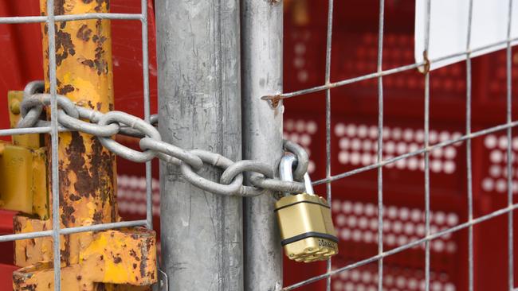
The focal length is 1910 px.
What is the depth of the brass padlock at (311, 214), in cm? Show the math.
Edge pixels: (290, 153), (313, 262)
Physical span ≈ 8.9 cm
Span in the image = √((313 - 290)² + (262 - 153)²) = 111 px
Distance = focal length × physical span / span in the image = 1910 × 8.9 / 111 = 153.1 cm
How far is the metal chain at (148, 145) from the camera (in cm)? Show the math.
Edge pixels: (20, 116), (304, 183)
Physical span ≈ 22.6 cm
Span in the image = √((304 - 20)² + (183 - 116)²) = 292 px
Distance = focal length × physical span / span in the image = 1910 × 22.6 / 292 = 147.8 cm
